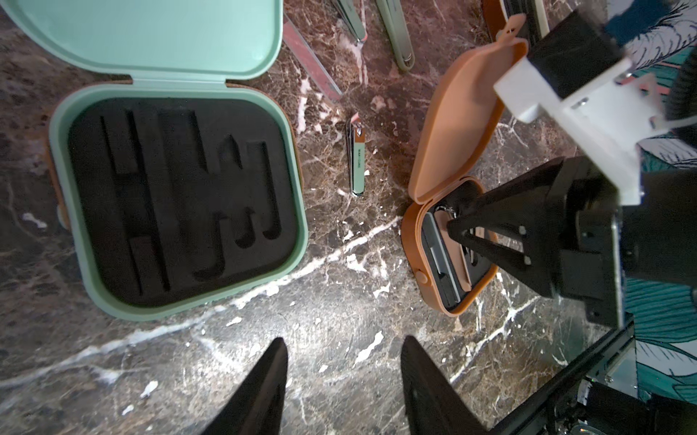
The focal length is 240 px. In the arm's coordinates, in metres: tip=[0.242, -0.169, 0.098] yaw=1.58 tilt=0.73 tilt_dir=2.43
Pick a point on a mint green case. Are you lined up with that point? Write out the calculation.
Mint green case: pixel (182, 46)
Where the gripper would land if lowered straight down: (279, 297)
Offset right in the picture ≈ -0.059 m
Offset up in the picture ≈ 0.129 m
Picture right, in the arm's axes = (cos(yaw), sin(yaw)) = (cos(1.58), sin(1.58)) = (-0.009, 1.000)
Picture up, in the arm's axes = (-sin(yaw), cos(yaw)) = (-1.000, -0.009)
Move = offset right · picture right + offset up · picture up = -0.059 · (-0.009, 1.000) + 0.129 · (-1.000, -0.009) = (-0.128, -0.060) m
New position = tip + move = (0.242, -0.169) + (-0.128, -0.060) = (0.114, -0.229) m
Length of the move = √((-0.128)² + (-0.060)²) = 0.141 m
Lined up (within 0.02 m)? 0.141 ≥ 0.02, so no
